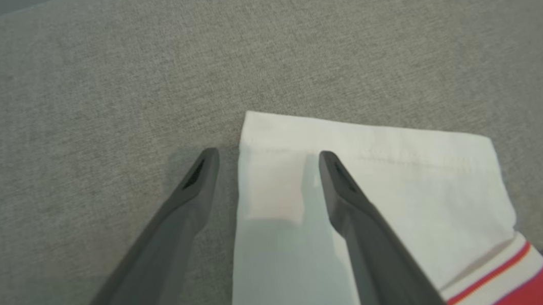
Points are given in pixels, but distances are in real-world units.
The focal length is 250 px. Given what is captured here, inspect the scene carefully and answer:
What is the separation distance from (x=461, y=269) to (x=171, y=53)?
16.7cm

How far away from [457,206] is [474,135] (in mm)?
38

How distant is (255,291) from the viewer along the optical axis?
0.327ft

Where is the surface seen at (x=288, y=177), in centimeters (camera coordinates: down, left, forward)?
(1.1, -0.7, 10.9)

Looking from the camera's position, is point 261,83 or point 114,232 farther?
point 261,83

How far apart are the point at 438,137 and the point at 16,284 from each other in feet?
0.63

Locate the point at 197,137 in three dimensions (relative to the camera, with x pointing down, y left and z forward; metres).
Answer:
(-0.006, 0.032, 0.106)

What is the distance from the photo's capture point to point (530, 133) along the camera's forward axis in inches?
5.25

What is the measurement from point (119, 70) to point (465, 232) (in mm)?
176

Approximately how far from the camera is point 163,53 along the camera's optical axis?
0.11 metres

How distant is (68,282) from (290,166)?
0.325 feet

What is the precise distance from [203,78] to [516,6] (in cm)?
19.8

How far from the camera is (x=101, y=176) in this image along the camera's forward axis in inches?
3.82

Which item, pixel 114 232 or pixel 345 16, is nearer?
pixel 114 232

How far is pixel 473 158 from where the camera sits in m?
0.12

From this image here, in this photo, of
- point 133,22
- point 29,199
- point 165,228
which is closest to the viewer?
point 165,228

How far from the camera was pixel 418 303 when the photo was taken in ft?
0.17

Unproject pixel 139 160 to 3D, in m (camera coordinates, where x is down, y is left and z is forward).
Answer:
(0.003, 0.055, 0.100)

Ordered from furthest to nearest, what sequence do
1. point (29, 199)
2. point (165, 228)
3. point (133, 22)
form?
1. point (133, 22)
2. point (29, 199)
3. point (165, 228)

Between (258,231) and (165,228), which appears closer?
(165,228)

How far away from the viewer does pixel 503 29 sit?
145mm

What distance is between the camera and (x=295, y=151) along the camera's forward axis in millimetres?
112

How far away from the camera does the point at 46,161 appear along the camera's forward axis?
95mm
